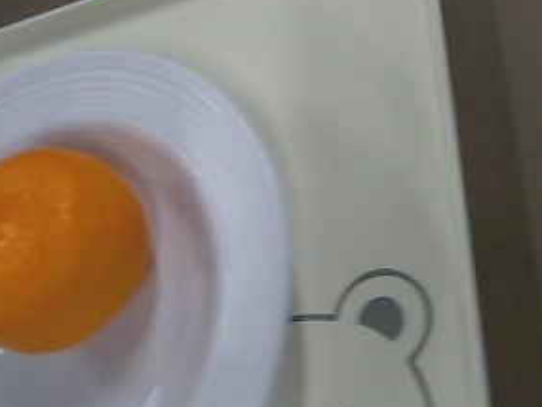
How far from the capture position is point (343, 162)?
33.3 centimetres

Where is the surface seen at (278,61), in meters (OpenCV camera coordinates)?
(0.003, -0.059, 0.362)

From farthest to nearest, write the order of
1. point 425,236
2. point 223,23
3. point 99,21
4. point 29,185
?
point 99,21
point 223,23
point 29,185
point 425,236

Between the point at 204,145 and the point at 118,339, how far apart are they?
0.08 metres

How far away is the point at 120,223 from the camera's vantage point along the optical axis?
0.34 metres

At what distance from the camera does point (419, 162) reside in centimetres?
31.8

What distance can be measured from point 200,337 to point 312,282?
0.159 ft

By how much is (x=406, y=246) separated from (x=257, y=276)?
0.06 metres

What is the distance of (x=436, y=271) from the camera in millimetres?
303

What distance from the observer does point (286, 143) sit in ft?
1.14

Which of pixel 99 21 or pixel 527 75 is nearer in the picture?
pixel 527 75

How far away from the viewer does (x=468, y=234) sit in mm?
294

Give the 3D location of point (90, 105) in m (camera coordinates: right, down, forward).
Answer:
(-0.082, -0.045, 0.402)

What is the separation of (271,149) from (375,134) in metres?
0.04

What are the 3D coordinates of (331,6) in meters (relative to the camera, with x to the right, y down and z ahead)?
(0.025, -0.082, 0.358)

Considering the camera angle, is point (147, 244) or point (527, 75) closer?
point (527, 75)

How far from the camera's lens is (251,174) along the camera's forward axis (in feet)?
1.15

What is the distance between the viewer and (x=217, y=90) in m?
0.37

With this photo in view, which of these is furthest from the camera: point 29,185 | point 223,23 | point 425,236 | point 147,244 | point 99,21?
point 99,21

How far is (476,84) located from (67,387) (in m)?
0.20

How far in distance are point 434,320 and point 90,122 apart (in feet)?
0.61

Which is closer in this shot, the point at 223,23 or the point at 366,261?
the point at 366,261

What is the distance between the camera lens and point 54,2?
1.439 feet
